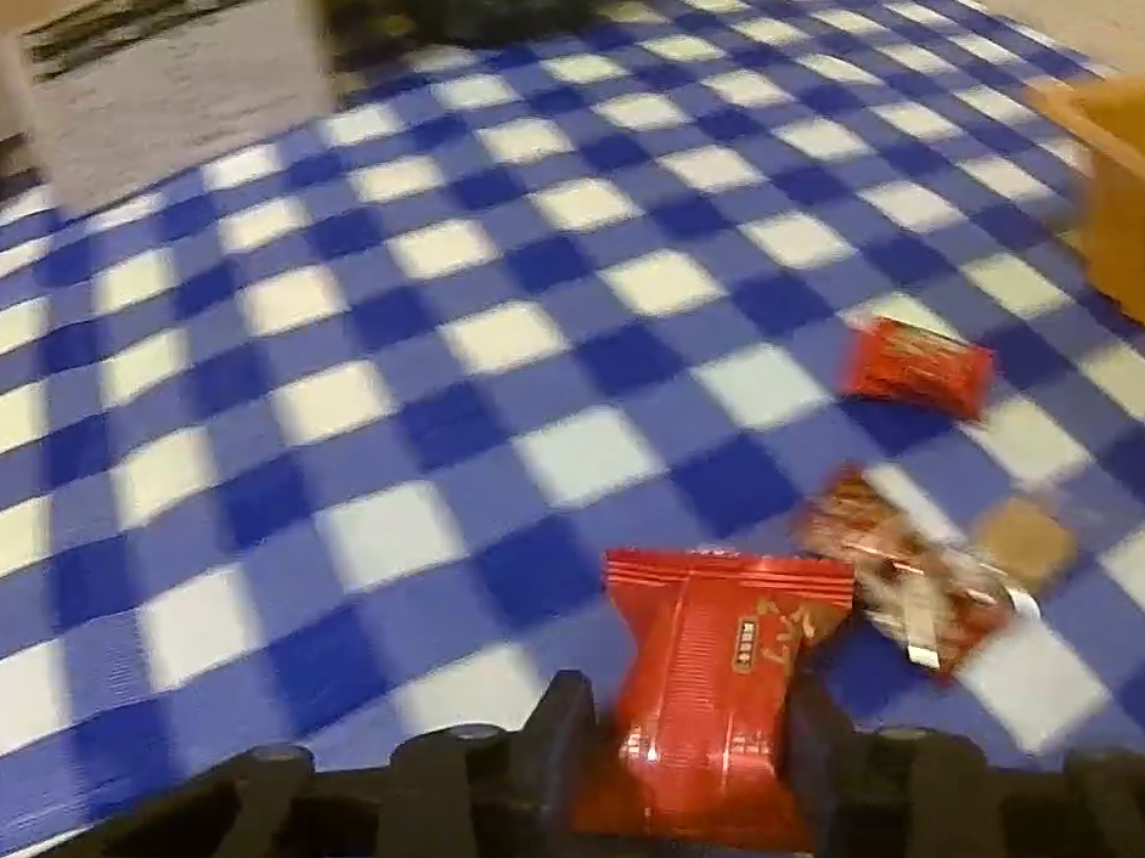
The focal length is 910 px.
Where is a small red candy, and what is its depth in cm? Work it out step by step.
Position in the image: (917, 366)
Endpoints: (849, 353), (991, 383)
Size in pixels = sqrt((991 - 849)**2 + (383 - 353)**2) = 145 px
Real size ~ 4.1 cm
Distance from the camera = focal length * real size / size in pixels = 910 * 4.1 / 145 = 25.7 cm
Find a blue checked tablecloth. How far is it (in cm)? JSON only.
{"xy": [350, 383], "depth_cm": 24.9}
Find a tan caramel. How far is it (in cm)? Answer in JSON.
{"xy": [1021, 543], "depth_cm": 20.6}
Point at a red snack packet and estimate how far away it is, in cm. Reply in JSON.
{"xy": [716, 689], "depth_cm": 14.7}
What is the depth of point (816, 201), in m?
0.322
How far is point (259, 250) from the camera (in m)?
0.293
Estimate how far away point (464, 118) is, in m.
0.357
